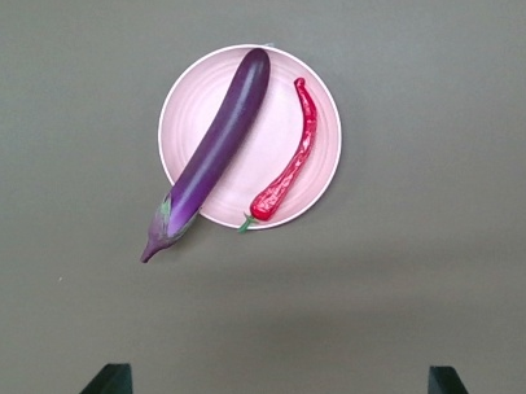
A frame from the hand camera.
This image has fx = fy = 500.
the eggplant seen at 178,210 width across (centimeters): 3.6
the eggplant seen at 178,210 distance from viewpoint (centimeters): 51.5
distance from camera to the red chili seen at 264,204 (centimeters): 54.4
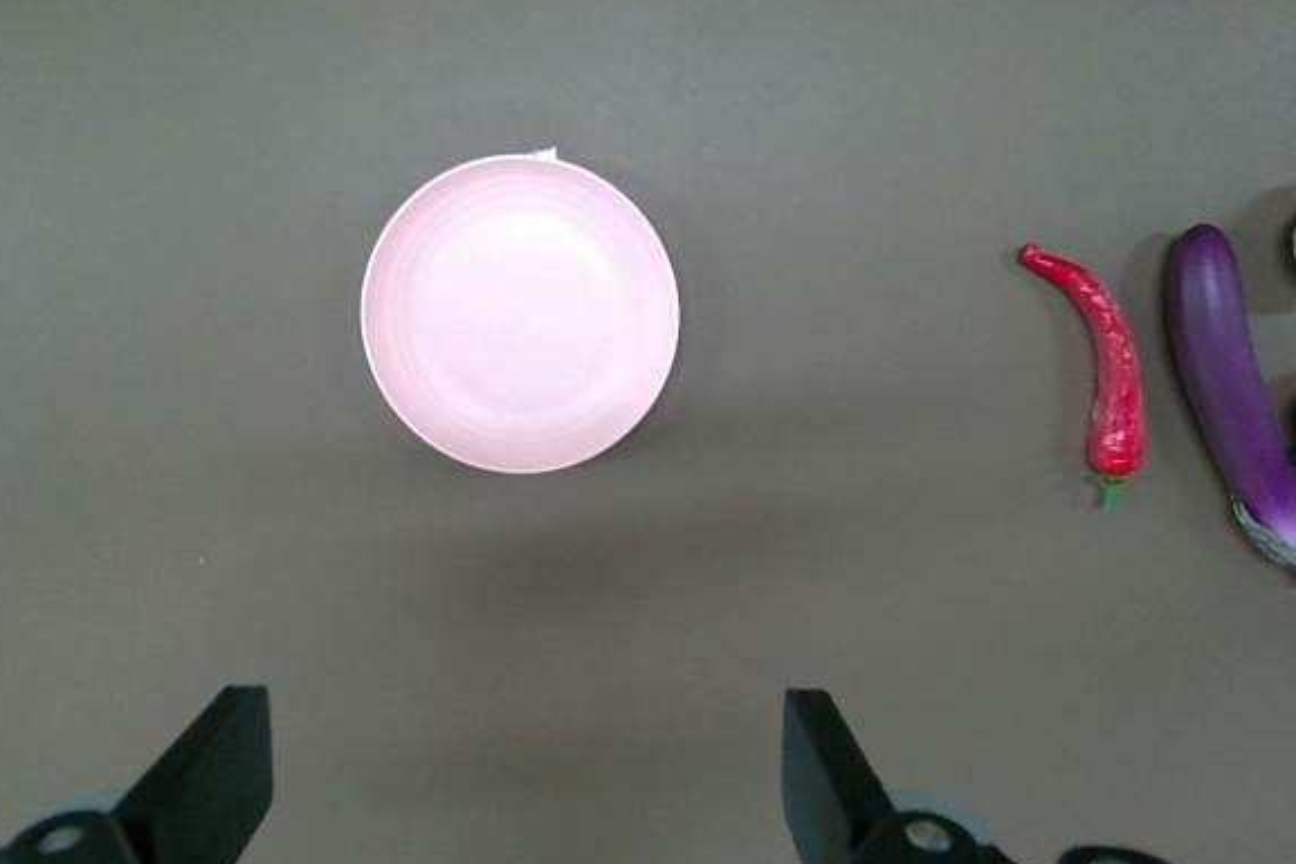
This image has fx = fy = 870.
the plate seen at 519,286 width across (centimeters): 19.6
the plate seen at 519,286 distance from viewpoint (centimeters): 55.0
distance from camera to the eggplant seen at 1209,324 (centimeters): 52.3
